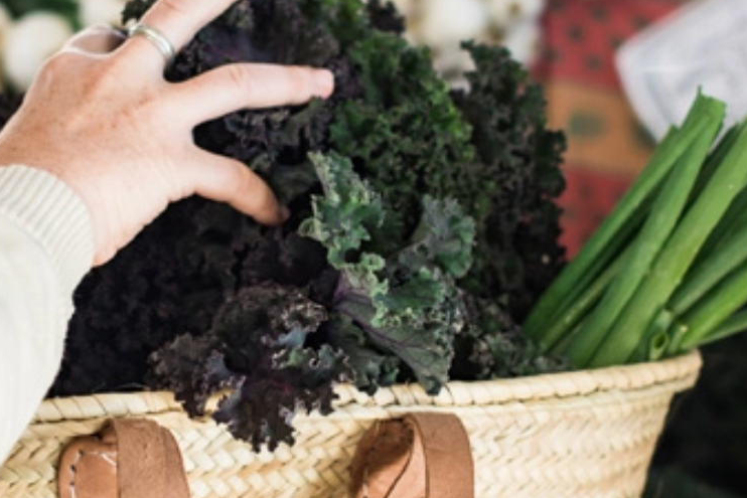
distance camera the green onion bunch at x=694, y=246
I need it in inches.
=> The camera is separated from the green onion bunch at x=694, y=246 by 45.0 inches.
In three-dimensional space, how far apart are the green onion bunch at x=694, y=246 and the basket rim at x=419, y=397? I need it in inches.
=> The direct distance between the green onion bunch at x=694, y=246 and the basket rim at x=419, y=397 works out to 8.1 inches.
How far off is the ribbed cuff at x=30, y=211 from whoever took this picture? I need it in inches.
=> Seen from the camera, the ribbed cuff at x=30, y=211 lies at a depth of 36.3 inches.
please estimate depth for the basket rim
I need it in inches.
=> The depth at the basket rim is 40.3 inches.
